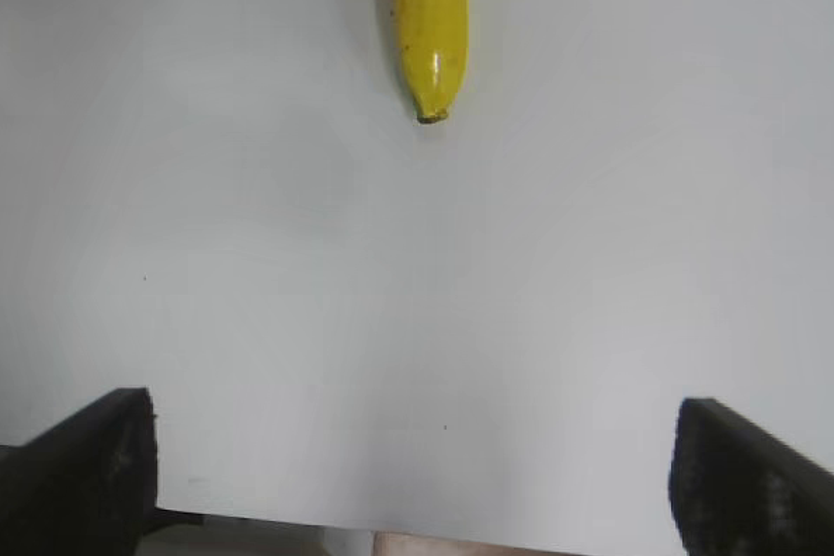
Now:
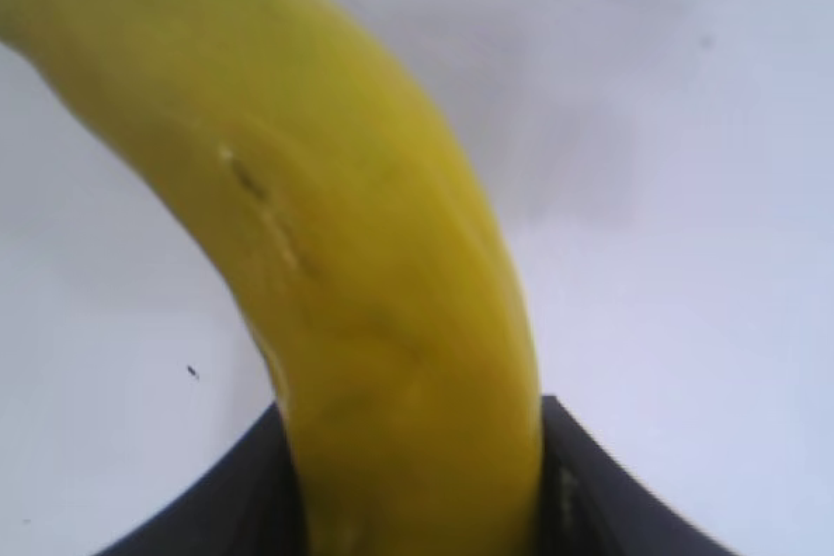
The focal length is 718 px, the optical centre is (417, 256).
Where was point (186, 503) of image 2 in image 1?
on the gripper
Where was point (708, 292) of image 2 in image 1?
out of view
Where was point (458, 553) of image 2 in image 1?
out of view
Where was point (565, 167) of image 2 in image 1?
out of view
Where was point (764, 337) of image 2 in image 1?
out of view
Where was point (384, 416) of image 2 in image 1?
out of view
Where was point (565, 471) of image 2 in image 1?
on the gripper
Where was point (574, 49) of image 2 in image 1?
out of view
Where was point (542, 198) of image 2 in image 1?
out of view
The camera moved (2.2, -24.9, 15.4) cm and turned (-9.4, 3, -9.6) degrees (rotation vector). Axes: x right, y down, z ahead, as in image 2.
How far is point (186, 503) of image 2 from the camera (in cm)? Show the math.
Same point in image 1: it moves with the camera, so can't triangulate
Depth by eye ≈ 8.3 cm
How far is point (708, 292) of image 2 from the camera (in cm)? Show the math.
Same point in image 1: out of view, so can't triangulate
Depth by eye ≈ 15.8 cm
